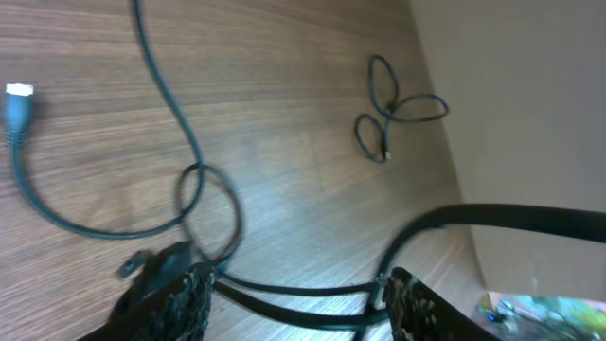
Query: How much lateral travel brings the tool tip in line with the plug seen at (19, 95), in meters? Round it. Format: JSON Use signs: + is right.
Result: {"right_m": -0.21}
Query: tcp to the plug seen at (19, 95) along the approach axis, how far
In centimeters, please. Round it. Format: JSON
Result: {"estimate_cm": 16}
